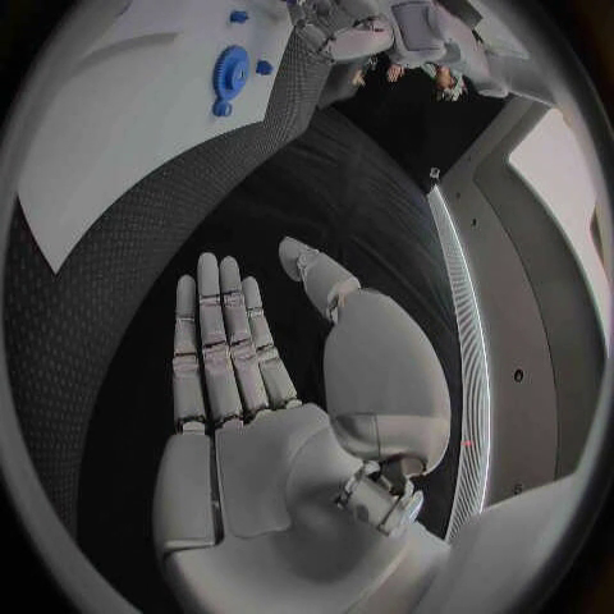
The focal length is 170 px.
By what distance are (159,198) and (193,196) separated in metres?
0.077

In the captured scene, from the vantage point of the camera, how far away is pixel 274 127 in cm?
35.1

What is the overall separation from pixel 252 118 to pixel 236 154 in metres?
0.065

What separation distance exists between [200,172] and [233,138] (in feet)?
0.278

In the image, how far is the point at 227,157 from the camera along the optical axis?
25.0 centimetres

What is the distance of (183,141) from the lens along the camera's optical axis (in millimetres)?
138

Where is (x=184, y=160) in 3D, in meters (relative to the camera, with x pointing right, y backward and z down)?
(-0.151, -0.161, -0.151)

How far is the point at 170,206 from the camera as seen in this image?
0.179m

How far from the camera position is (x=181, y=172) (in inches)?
6.50

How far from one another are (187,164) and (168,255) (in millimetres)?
117

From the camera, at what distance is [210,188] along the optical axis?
0.254m

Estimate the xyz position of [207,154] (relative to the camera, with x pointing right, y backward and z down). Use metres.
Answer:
(-0.141, -0.197, -0.184)

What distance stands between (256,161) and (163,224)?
0.983 feet

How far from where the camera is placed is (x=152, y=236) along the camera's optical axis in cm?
16.8

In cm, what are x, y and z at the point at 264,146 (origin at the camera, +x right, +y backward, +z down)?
(-9.9, -36.8, -33.3)

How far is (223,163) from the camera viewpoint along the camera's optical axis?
0.248 meters

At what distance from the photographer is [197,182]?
0.691ft
